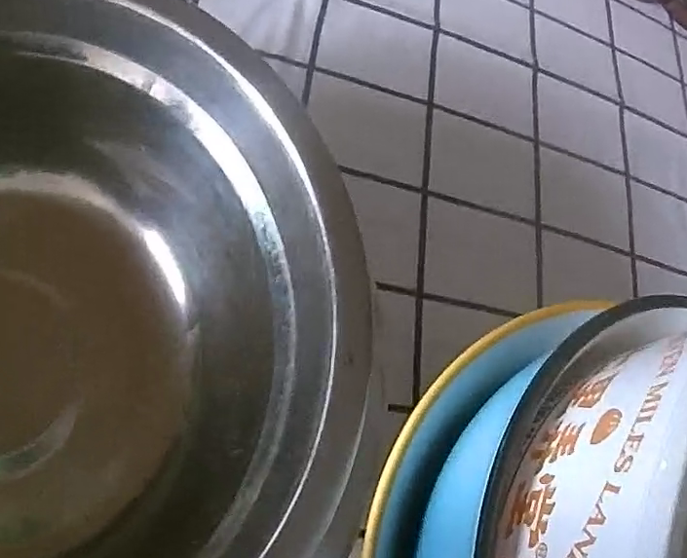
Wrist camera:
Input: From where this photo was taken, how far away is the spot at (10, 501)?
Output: Around 16.7 centimeters
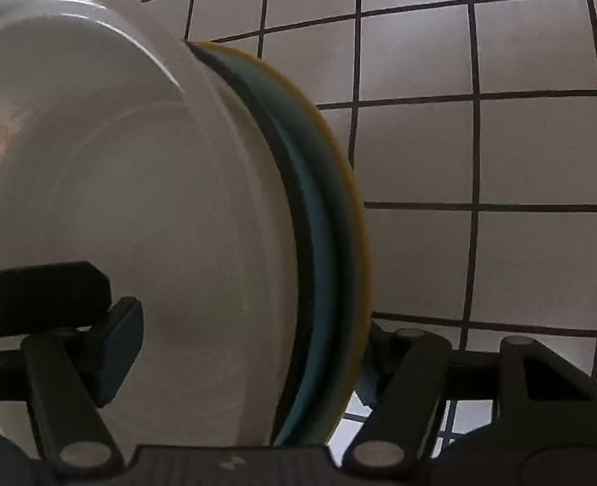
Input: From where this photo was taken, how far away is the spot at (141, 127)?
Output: Around 13.0 centimeters
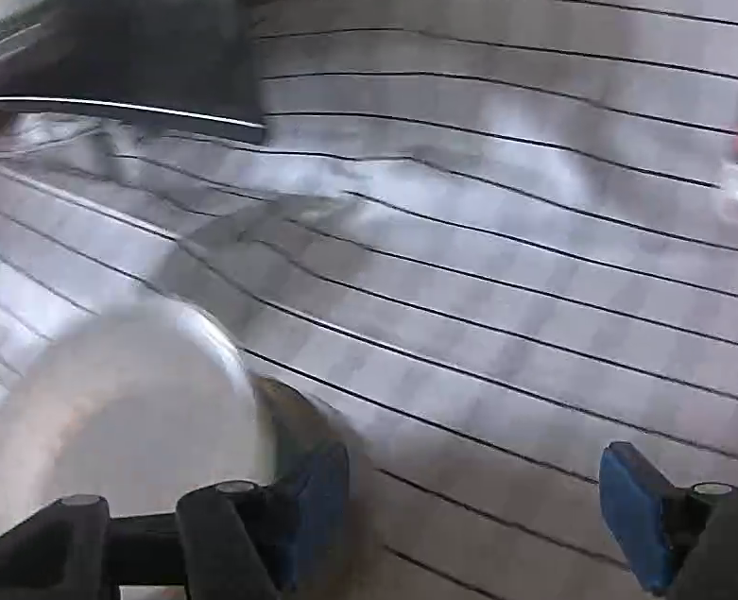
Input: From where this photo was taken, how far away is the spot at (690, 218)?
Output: Around 41.9 centimeters
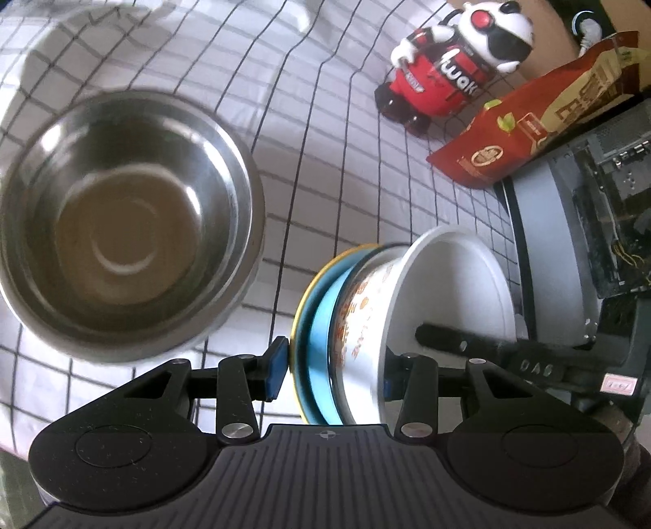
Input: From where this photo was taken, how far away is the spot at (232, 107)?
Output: Around 25.6 centimeters
